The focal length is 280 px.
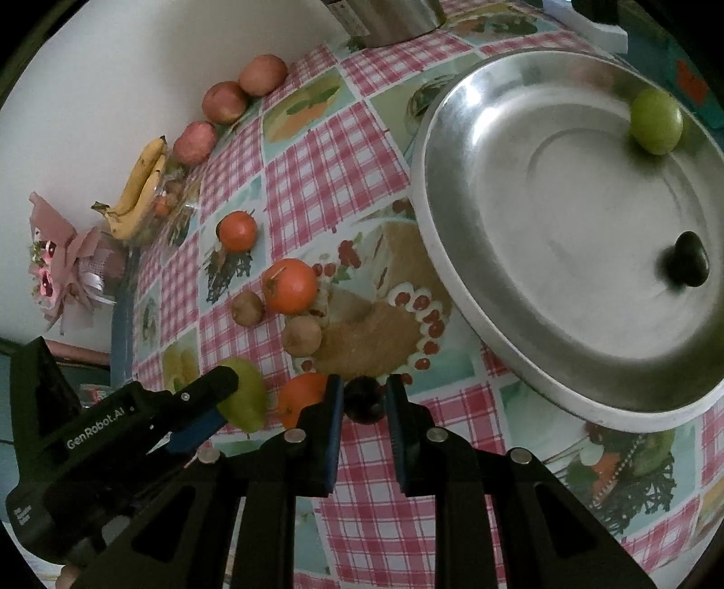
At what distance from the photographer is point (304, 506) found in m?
0.158

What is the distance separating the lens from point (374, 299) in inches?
6.43

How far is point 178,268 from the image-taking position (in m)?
0.315

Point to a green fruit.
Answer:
(656,121)

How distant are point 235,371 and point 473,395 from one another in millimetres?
148

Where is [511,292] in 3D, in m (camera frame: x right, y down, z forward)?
(0.072, -0.009, 0.120)

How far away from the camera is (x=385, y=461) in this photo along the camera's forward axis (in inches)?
5.54

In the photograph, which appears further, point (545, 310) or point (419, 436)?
point (545, 310)

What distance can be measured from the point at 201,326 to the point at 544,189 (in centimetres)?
31.4

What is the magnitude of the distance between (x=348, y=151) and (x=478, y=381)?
189 millimetres

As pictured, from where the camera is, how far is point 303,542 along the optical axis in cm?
15.0

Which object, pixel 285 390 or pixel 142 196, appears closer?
pixel 285 390

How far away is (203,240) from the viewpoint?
287 mm

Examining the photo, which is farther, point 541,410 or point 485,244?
point 485,244

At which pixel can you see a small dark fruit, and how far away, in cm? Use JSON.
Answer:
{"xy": [363, 400], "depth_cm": 12.9}

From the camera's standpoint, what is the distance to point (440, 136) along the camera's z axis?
0.128 metres

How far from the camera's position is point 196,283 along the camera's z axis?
0.278 meters

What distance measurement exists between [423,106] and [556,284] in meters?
0.162

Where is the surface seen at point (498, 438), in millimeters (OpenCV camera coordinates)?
(68, 63, 114)
